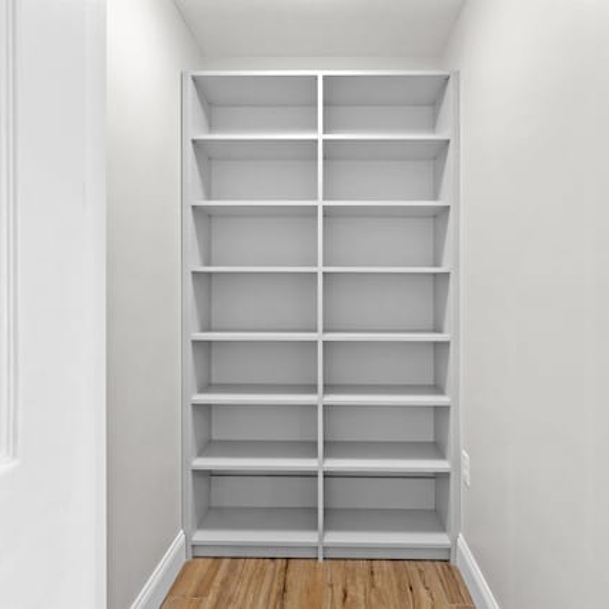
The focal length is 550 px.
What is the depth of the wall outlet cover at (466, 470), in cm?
232.4
